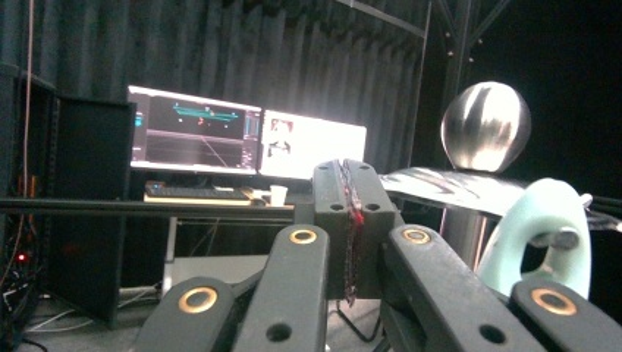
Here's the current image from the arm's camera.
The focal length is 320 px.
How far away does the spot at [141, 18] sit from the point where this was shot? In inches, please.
67.0 inches

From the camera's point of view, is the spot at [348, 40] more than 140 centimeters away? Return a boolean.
true

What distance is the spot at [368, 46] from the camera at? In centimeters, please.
234.9 centimeters

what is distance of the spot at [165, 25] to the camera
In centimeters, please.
175.9 centimeters

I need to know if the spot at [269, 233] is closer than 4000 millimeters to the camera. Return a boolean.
true

